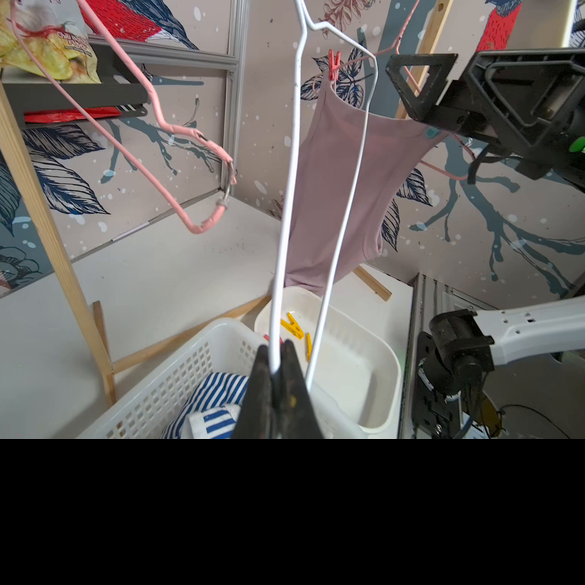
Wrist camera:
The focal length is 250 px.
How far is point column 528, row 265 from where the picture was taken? 25.9 inches
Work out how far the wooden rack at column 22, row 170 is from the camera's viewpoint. 7.3 inches
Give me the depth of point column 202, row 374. 14.3 inches
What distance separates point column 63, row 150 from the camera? 19.1 inches
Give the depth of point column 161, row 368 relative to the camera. 12.0 inches
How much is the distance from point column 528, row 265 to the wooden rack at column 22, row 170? 36.7 inches
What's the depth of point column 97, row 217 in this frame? 23.2 inches
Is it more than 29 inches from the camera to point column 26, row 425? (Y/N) N
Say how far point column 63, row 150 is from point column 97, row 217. 6.7 inches
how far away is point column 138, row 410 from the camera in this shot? 11.0 inches
